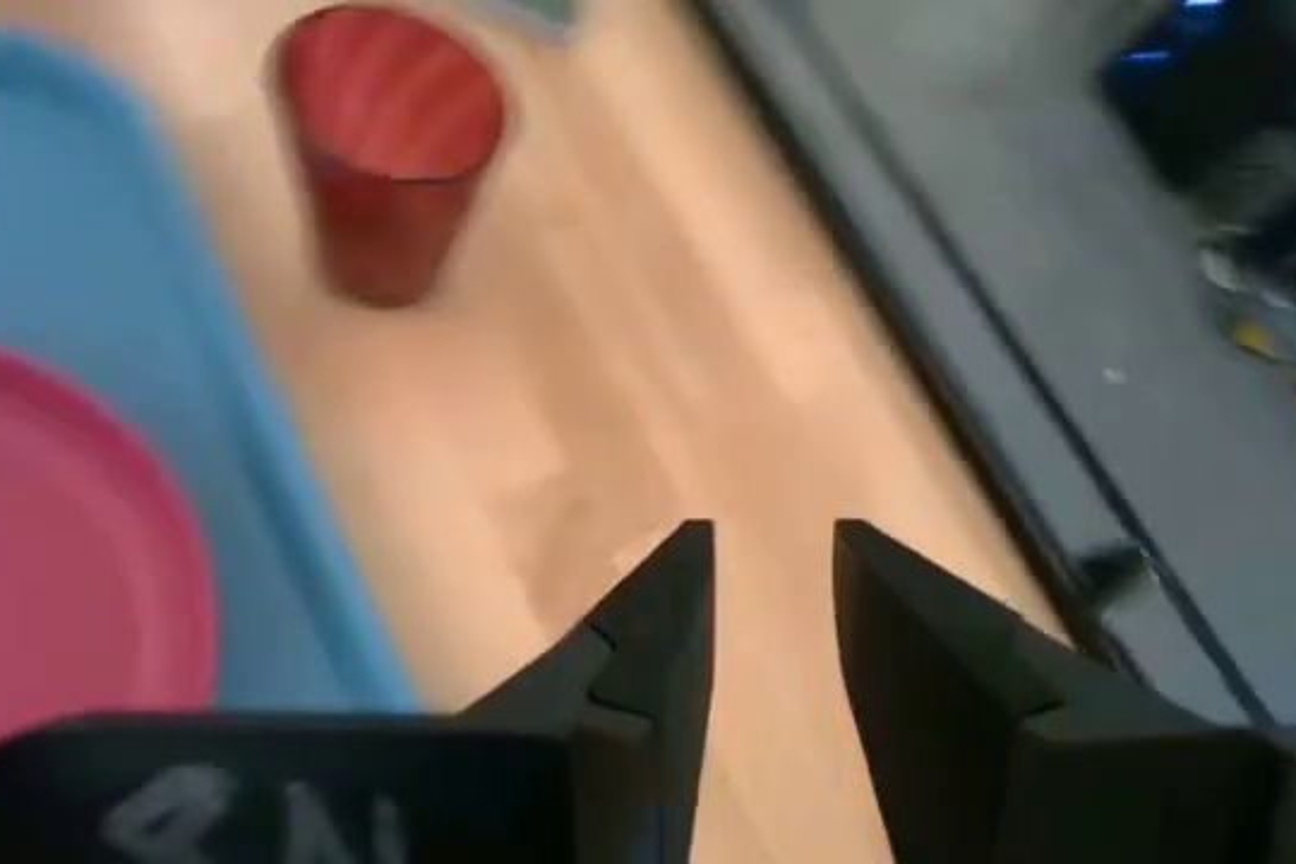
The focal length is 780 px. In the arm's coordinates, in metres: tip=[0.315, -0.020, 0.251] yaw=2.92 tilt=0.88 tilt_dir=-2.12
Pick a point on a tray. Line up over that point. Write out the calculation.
Tray: pixel (78, 277)
Going straight down, the gripper lands at: (487, 738)
Offset right in the picture ~ -0.198 m
Offset up in the picture ~ 0.174 m
Picture right, in the arm's axes = (cos(yaw), sin(yaw)) = (cos(2.92), sin(2.92)) = (-0.976, 0.220)
Picture up, in the arm's axes = (-sin(yaw), cos(yaw)) = (-0.220, -0.976)
Move = offset right * picture right + offset up * picture up = -0.198 * (-0.976, 0.220) + 0.174 * (-0.220, -0.976) = (0.155, -0.213) m
Goal = tip + move = (0.315, -0.020) + (0.155, -0.213) = (0.470, -0.233) m
Distance to move = sqrt(0.155**2 + (-0.213)**2) = 0.263 m
Lined up already (within 0.02 m)? 0.263 >= 0.02, so no
